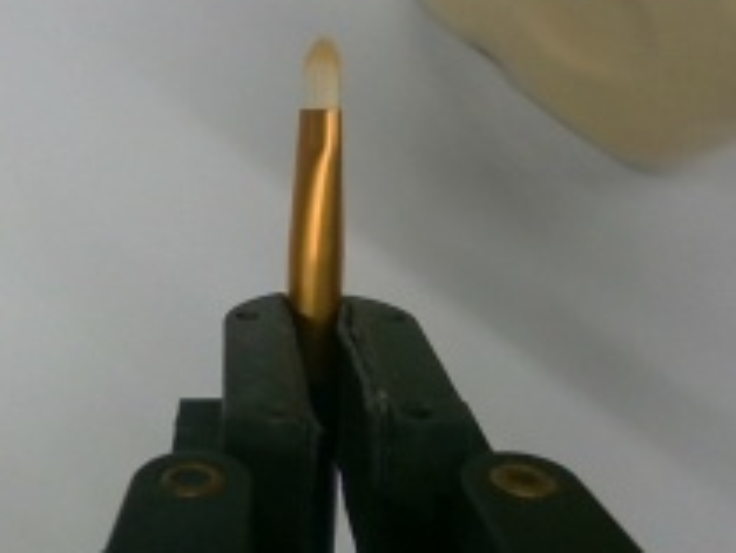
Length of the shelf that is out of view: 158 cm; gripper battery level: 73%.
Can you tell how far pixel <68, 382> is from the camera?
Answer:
0.166 m
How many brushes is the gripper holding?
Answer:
The gripper is holding one brush.
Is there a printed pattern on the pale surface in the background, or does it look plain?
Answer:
The pale surface looks plain, with only soft shadows across it.
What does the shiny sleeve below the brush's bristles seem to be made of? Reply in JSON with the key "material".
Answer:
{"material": "metal"}
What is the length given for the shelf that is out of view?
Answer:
The shelf's length is given as 158 cm.
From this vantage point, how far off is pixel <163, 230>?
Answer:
0.172 m
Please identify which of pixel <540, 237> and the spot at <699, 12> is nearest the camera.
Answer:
the spot at <699, 12>
